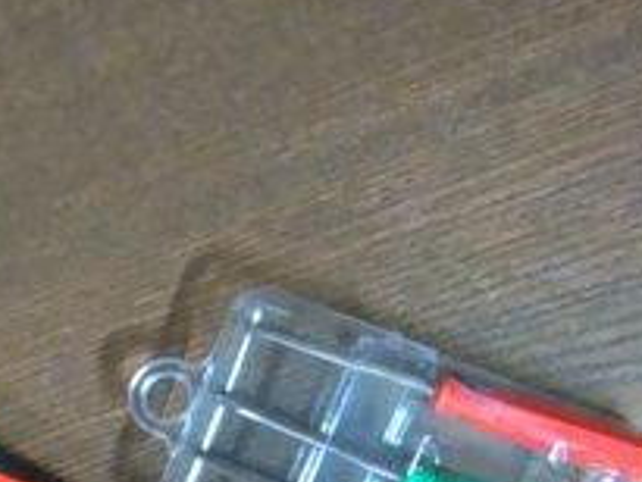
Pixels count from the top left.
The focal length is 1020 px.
* **depth at the point at x=346, y=386:** 27.1 cm.
* **camera range to the point at x=321, y=42:** 28.2 cm.
* **the point at x=349, y=233 camera depth:** 27.9 cm.
